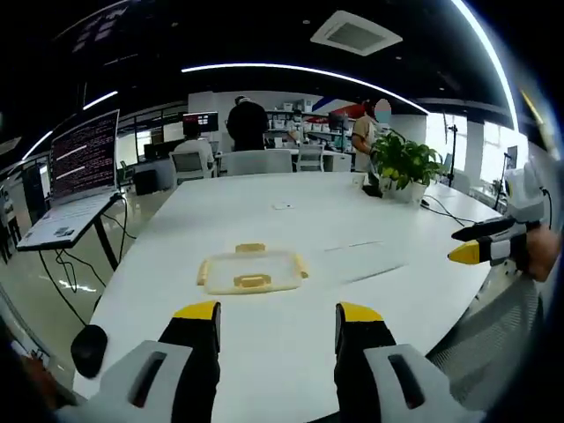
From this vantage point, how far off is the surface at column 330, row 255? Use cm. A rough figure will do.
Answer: It's 40 centimetres away.
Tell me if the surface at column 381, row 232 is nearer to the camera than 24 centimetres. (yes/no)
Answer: no
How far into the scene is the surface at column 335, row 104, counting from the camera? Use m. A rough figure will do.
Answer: Looks like 5.55 metres.
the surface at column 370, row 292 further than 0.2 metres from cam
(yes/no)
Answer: yes
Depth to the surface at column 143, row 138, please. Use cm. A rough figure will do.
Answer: The depth is 419 centimetres.
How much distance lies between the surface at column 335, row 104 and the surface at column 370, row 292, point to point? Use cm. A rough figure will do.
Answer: Around 699 centimetres.
